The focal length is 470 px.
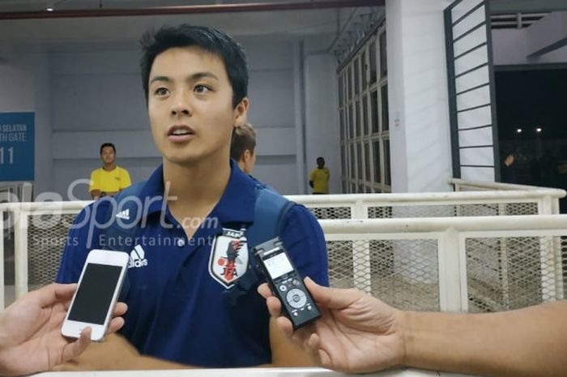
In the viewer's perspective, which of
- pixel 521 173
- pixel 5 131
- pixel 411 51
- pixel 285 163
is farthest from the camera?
pixel 285 163

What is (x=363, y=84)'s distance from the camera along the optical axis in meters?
7.05

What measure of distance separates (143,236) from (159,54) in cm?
41

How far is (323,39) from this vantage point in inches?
373

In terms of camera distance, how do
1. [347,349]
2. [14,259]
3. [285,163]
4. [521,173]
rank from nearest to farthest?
1. [347,349]
2. [14,259]
3. [521,173]
4. [285,163]

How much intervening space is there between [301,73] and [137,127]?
4007 mm

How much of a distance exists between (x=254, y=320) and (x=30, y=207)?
6.03ft

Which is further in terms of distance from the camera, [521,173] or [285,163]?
[285,163]

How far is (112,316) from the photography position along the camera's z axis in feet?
2.69

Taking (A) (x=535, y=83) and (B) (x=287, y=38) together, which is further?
(B) (x=287, y=38)

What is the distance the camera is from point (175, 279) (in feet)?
3.29

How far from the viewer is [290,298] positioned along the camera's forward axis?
702 mm

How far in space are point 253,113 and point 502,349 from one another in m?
10.4

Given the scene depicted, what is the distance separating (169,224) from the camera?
3.51 ft

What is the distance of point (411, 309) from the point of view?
6.03 ft

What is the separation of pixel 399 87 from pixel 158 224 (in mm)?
4064

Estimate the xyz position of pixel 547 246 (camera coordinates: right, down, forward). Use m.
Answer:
(0.98, 0.22, 1.73)

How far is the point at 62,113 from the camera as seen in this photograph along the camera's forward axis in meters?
10.8

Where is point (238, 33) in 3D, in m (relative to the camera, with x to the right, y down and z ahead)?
(-0.69, -2.38, 7.15)

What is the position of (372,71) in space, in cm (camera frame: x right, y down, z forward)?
(122, -160, 641)

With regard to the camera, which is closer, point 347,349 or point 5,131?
point 347,349

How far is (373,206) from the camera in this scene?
8.75 feet

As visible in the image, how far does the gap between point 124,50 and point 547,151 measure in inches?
350
